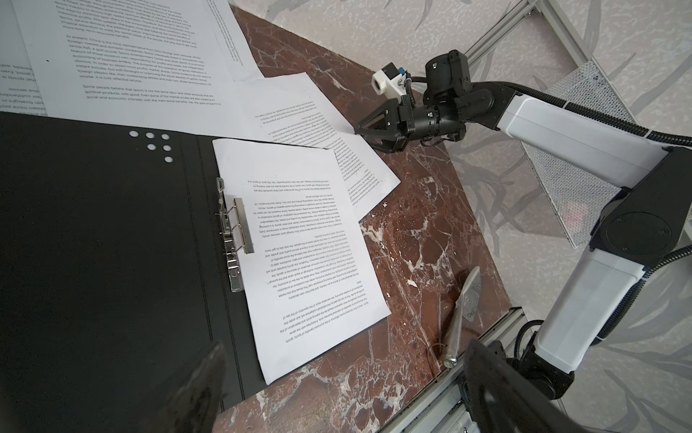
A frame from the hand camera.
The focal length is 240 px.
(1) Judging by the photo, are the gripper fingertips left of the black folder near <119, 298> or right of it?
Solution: Right
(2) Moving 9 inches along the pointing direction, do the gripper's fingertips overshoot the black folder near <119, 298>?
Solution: Yes
